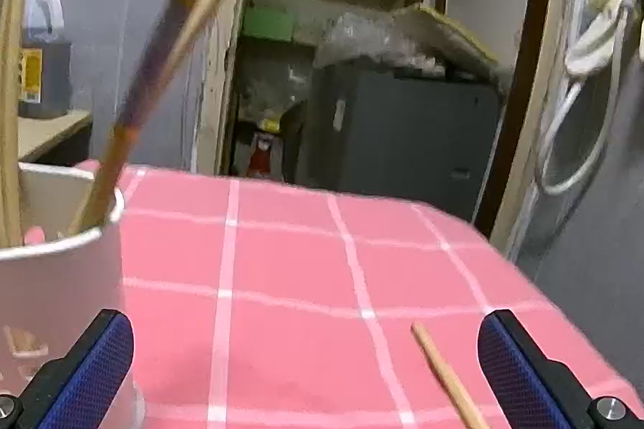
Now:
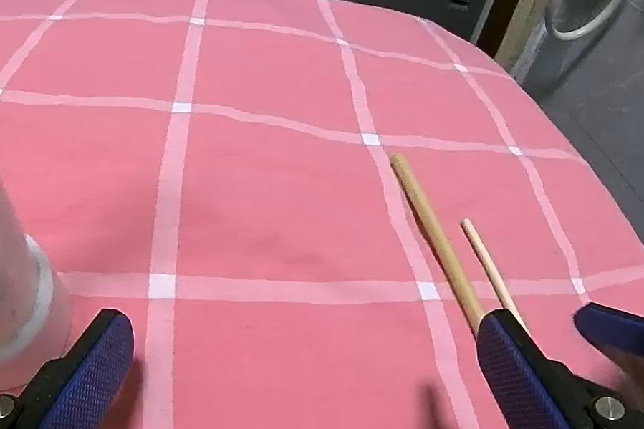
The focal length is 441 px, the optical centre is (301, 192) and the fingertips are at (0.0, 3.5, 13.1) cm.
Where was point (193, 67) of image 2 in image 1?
[230, 261]
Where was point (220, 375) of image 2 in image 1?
out of view
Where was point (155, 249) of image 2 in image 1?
[212, 389]
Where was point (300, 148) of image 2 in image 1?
[313, 323]
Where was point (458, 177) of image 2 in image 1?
[436, 336]
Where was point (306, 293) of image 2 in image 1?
[316, 420]
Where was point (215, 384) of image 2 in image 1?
out of view
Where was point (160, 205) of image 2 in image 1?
[214, 361]
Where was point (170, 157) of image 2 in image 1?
[219, 329]
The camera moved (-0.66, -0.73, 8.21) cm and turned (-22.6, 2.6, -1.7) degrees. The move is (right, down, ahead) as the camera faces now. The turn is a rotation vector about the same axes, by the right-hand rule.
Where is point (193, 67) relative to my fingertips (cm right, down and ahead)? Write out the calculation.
In image 1: (230, 261)
Lens distortion: too large to triangulate
Estimated depth ≈ 24.8 cm
Right of the camera ≈ -6.4 cm
Down from the camera ≈ -7.4 cm
From the fingertips = (right, down, depth) − fingertips = (-6.4, -7.4, 24.8) − (0.0, 3.5, 13.1) = (-6.4, -10.9, 11.7) cm
Between the fingers? no
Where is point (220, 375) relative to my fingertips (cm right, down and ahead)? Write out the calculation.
In image 1: out of view, so can't triangulate
Estimated depth ≈ 13.4 cm
Right of the camera ≈ -2.7 cm
Down from the camera ≈ 6.0 cm
From the fingertips = (right, down, depth) − fingertips = (-2.7, 6.0, 13.4) − (0.0, 3.5, 13.1) = (-2.7, 2.5, 0.3) cm
Between the fingers? no
